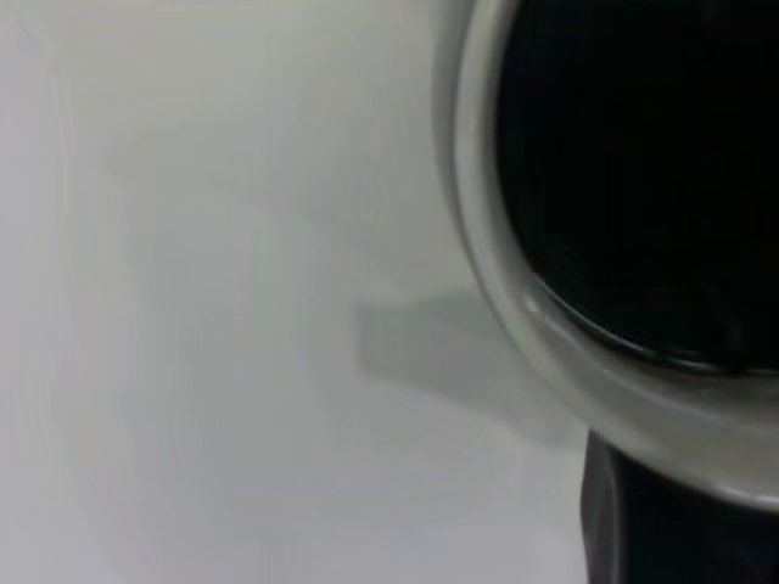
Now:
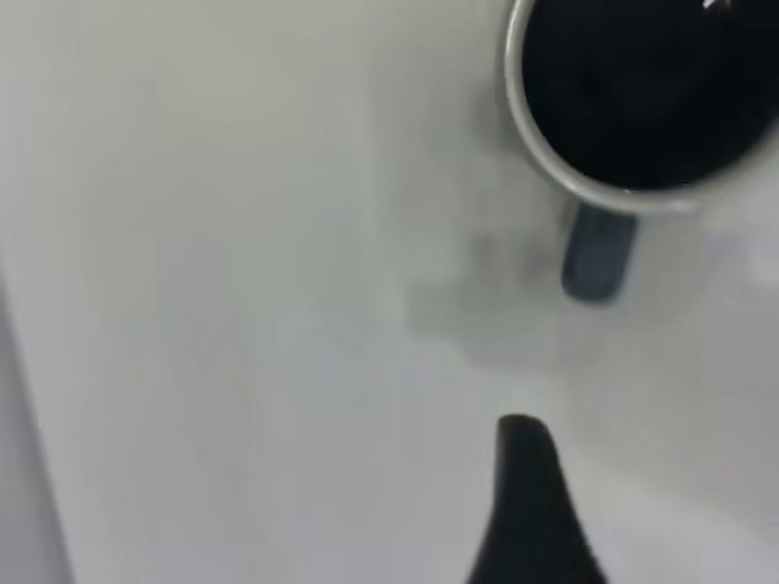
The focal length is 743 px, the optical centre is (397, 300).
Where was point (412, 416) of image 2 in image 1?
[305, 340]
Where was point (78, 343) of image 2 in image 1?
out of view
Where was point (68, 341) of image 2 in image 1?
out of view
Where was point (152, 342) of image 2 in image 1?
out of view
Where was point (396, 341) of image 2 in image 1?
[258, 225]
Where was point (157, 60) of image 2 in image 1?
out of view
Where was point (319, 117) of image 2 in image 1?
out of view
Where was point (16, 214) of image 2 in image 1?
out of view
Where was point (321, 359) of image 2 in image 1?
[155, 269]
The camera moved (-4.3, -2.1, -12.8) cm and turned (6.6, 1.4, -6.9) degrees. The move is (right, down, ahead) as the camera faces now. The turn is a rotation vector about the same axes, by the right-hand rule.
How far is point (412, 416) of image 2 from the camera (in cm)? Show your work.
Match in image 1: (305, 340)
Lens distortion: small
With the camera's turn undone = (305, 340) rotated by (-6.6, -1.4, 6.9) degrees = (276, 414)
Shift in x = 276 - 412 = -136 px
Pixels from centre = 276 - 397 = -121 px
Depth = (focal length * move right - pixels from centre * move ahead) / shift = (743 * (-4.3) - (-121) * (-12.8)) / (-136) = (-3194.9 - 1548.8) / (-136) = -4743.7 / (-136) = 34.9 cm
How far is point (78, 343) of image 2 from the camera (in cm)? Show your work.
Match in image 1: out of view, so can't triangulate
Estimated depth ~ 38.4 cm
